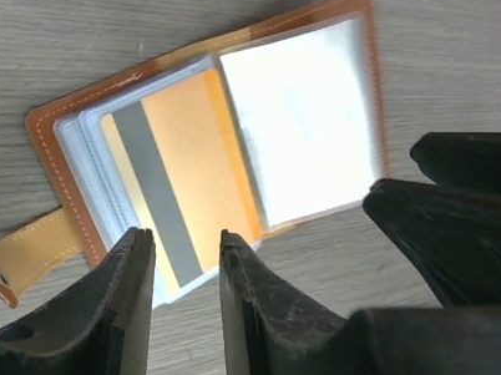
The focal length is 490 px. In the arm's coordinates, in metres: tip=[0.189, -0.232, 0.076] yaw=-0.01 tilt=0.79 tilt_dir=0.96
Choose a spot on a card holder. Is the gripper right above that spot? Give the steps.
Card holder: pixel (85, 233)
Where the gripper would land: (117, 200)
Gap right in the image ≈ -0.011 m
Gap up in the image ≈ -0.016 m
Image right, in the arm's axes = (cos(yaw), sin(yaw)) = (cos(-0.01), sin(-0.01)) = (1.000, -0.010)
Image up, in the arm's axes = (-sin(yaw), cos(yaw)) = (0.010, 1.000)
Move = gap right × image right + gap up × image up = -0.011 × (1.000, -0.010) + (-0.016) × (0.010, 1.000) = (-0.011, -0.016) m
Goal = tip + move = (0.189, -0.232) + (-0.011, -0.016) = (0.178, -0.248) m
Length of the move = √((-0.011)² + (-0.016)²) = 0.019 m
Lined up (within 0.02 m)? 0.019 < 0.02, so yes
